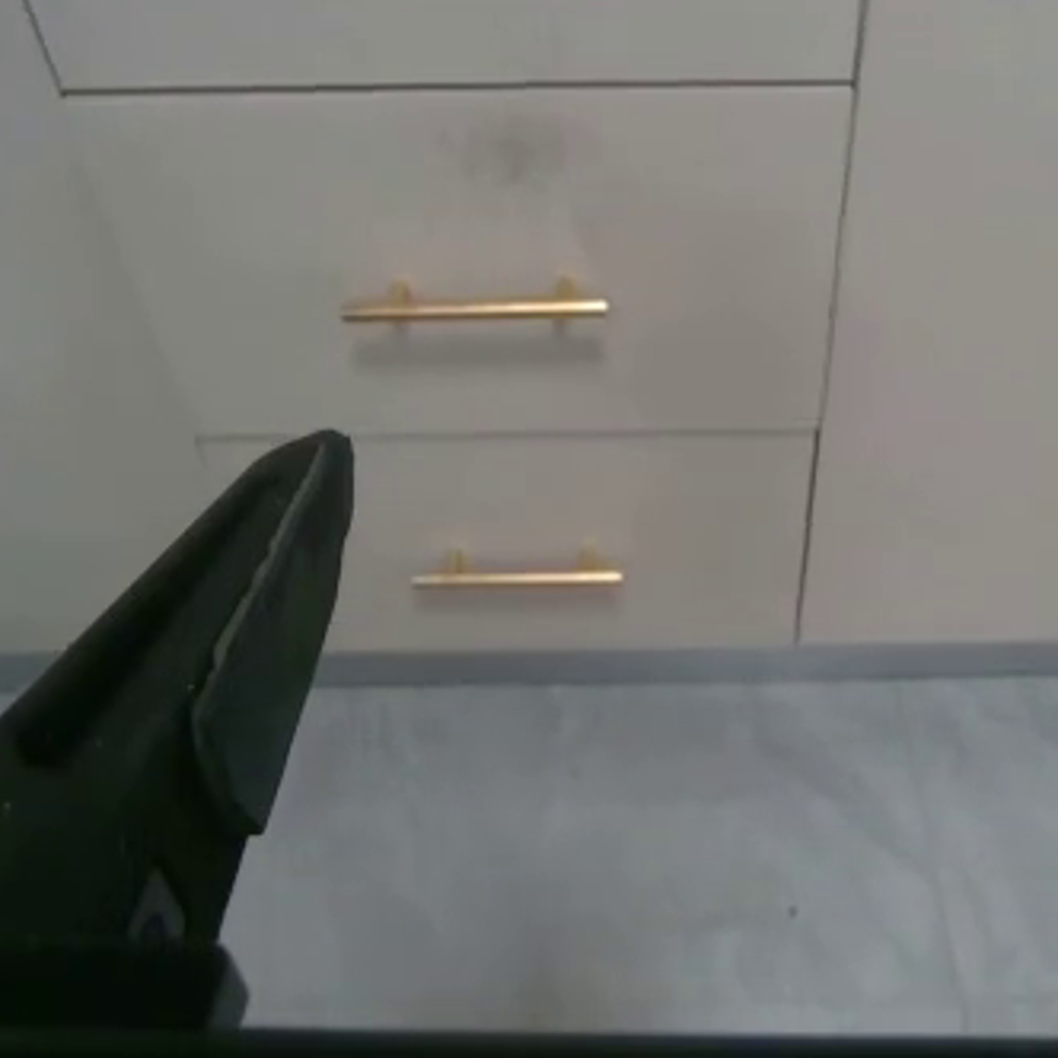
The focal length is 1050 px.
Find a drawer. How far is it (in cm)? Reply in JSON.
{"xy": [291, 199], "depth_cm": 53.8}
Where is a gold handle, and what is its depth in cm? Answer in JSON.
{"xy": [399, 310], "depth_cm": 56.7}
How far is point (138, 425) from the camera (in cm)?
63.2
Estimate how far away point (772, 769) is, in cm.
81.2
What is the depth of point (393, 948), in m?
0.717
